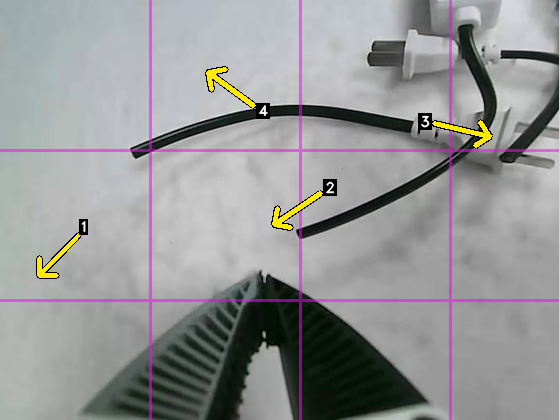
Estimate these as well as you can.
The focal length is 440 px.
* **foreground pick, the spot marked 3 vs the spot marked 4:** the spot marked 3
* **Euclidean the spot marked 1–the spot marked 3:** 17.7 cm
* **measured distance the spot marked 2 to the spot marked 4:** 7.5 cm
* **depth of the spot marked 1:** 17.6 cm
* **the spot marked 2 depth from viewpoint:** 15.9 cm
